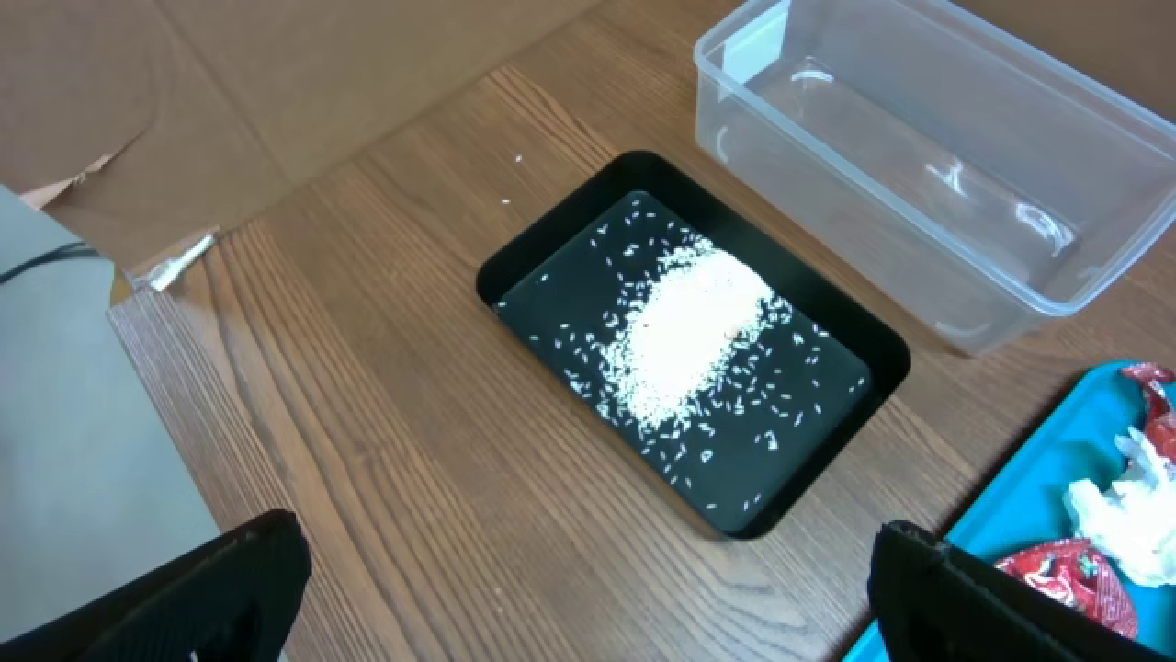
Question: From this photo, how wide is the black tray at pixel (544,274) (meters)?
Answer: 0.184 m

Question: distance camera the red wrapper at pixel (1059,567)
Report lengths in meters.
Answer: 0.355 m

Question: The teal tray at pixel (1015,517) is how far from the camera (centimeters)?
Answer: 38.5 cm

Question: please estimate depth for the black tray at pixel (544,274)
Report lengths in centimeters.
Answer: 48.1 cm

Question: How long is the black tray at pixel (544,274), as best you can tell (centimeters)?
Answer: 27.3 cm

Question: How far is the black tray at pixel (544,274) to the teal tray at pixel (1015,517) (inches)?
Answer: 14.5 in

